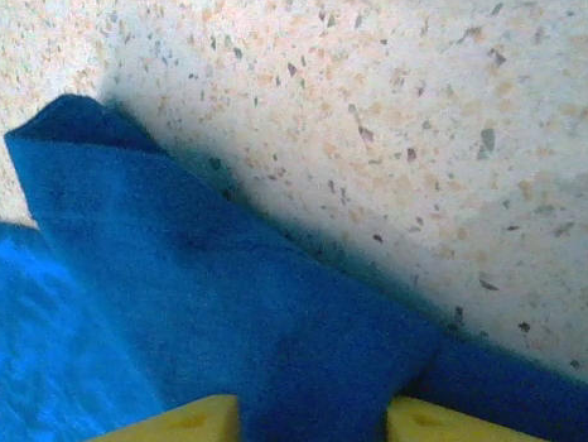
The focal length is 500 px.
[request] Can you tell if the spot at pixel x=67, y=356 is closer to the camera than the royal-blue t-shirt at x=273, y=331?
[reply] no
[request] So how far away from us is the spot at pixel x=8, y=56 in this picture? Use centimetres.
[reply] Estimated at 19.8 cm.
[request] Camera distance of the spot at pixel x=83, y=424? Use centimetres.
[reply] Maybe 23.6 cm.
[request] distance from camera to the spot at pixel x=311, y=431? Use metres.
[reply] About 0.087 m.
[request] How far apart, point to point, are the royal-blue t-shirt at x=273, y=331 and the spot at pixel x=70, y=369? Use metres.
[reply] 0.177 m or so.
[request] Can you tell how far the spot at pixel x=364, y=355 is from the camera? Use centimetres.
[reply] 8.9 cm.
